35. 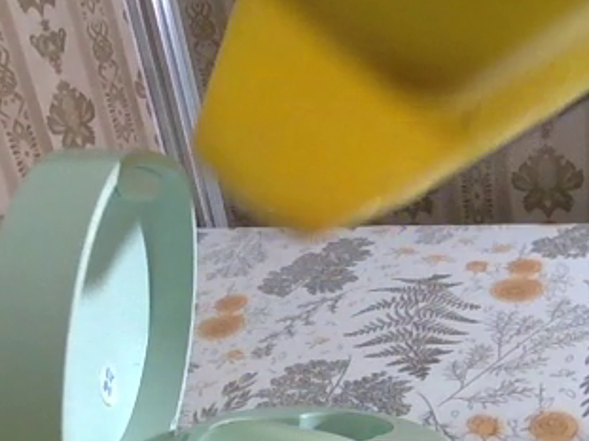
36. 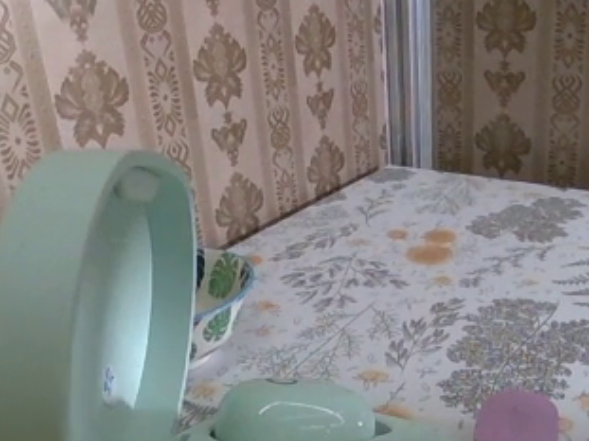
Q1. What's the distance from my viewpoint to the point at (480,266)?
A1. 605 millimetres

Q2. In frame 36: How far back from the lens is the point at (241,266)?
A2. 519 millimetres

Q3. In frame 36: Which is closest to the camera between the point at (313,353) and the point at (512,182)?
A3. the point at (313,353)

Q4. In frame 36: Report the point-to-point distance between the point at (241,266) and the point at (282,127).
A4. 268 millimetres

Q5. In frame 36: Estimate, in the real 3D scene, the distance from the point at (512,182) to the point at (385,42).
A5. 224 millimetres

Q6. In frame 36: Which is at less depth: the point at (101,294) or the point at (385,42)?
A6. the point at (101,294)

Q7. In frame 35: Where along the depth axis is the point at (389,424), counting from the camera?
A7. 94 millimetres

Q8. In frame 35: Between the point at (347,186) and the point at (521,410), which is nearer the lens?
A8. the point at (347,186)

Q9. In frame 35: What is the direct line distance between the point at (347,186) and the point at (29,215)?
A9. 28 millimetres

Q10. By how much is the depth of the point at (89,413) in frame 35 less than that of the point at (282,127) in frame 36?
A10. 672 millimetres

